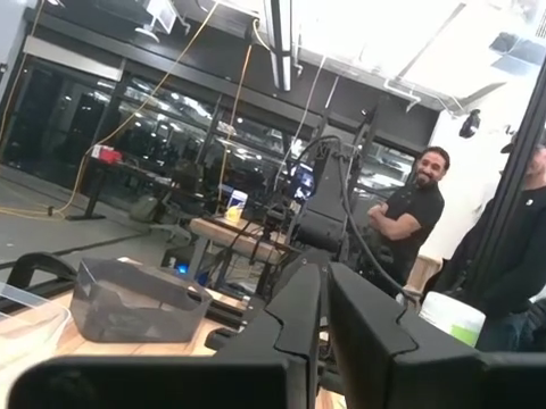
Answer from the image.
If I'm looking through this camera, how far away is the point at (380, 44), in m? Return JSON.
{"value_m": 3.528}
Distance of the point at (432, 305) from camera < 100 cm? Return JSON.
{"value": true}
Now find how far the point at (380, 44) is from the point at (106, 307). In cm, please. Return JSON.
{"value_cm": 367.3}
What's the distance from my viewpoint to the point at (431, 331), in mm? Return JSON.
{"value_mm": 64}
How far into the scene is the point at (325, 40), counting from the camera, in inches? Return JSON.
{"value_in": 150.6}
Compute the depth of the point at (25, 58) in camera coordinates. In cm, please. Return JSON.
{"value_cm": 476.7}
